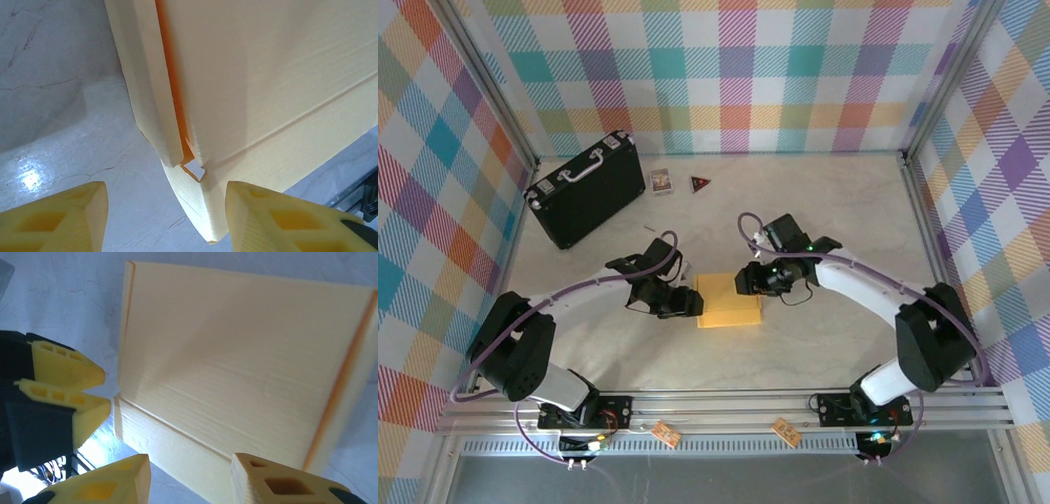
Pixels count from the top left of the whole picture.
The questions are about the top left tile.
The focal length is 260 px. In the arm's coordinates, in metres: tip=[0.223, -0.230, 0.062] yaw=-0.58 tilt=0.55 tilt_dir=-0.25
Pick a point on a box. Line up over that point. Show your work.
Box: at (253, 58)
Where the gripper would land: (120, 145)
Error right in the image ≈ 0.034 m
Error up in the image ≈ 0.047 m
Image right, in the arm's axes = (cos(yaw), sin(yaw)) = (cos(-0.58), sin(-0.58)) = (0.836, -0.548)
Image up, in the arm's axes = (-sin(yaw), cos(yaw)) = (0.548, 0.836)
Move = error right · image right + error up · image up = 0.034 · (0.836, -0.548) + 0.047 · (0.548, 0.836) = (0.054, 0.021) m
Target = tip + move = (0.223, -0.230) + (0.054, 0.021) = (0.277, -0.209) m
Length of the move = √(0.054² + 0.021²) = 0.058 m
Lined up already (within 0.02 m)? 0.058 ≥ 0.02, so no
